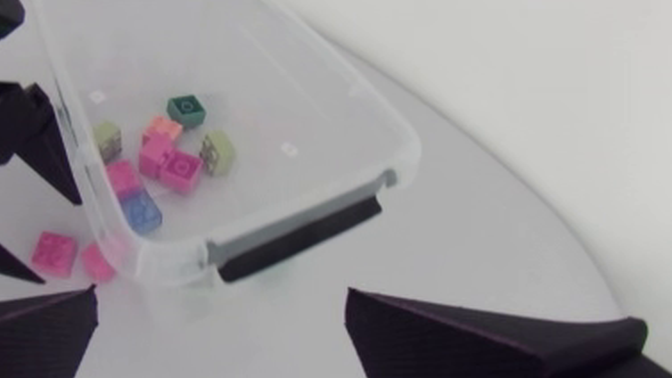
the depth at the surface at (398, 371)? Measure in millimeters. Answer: approximately 82 mm
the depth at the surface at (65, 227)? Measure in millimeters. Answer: approximately 298 mm
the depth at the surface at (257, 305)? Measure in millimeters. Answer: approximately 331 mm
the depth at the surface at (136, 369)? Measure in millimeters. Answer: approximately 258 mm
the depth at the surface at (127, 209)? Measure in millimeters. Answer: approximately 315 mm
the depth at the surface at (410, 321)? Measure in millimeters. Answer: approximately 79 mm
